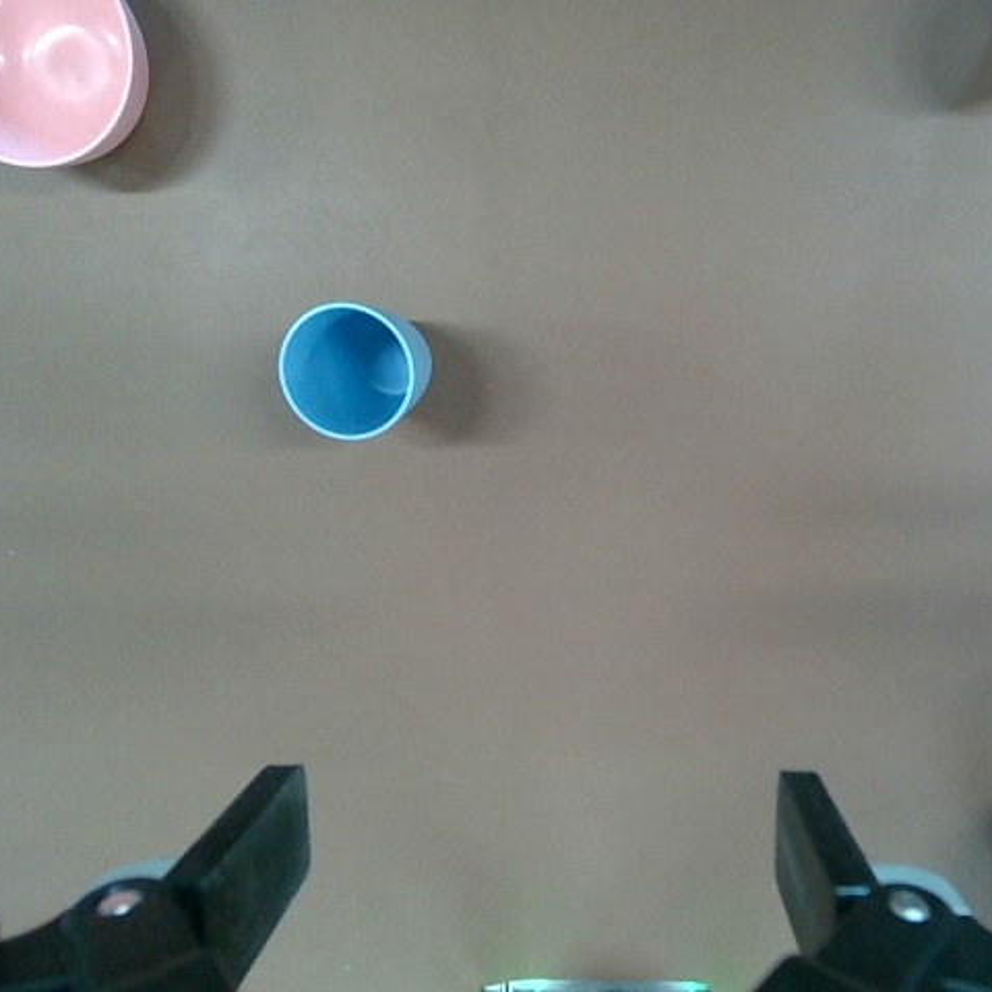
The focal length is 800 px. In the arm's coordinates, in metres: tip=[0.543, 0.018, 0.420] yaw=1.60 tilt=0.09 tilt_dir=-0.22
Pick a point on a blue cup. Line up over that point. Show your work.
Blue cup: pixel (356, 362)
Spot straight below the gripper: (594, 464)
Offset right in the picture ≈ -0.162 m
Offset up in the picture ≈ 0.077 m
Picture right, in the arm's axes = (cos(yaw), sin(yaw)) = (cos(1.60), sin(1.60)) = (-0.029, 1.000)
Picture up, in the arm's axes = (-sin(yaw), cos(yaw)) = (-1.000, -0.029)
Move = offset right × picture right + offset up × picture up = -0.162 × (-0.029, 1.000) + 0.077 × (-1.000, -0.029) = (-0.072, -0.164) m
Goal = tip + move = (0.543, 0.018) + (-0.072, -0.164) = (0.471, -0.146) m
Distance to move = √((-0.072)² + (-0.164)²) = 0.179 m
Lined up before the move (within 0.02 m)? 0.179 ≥ 0.02, so no
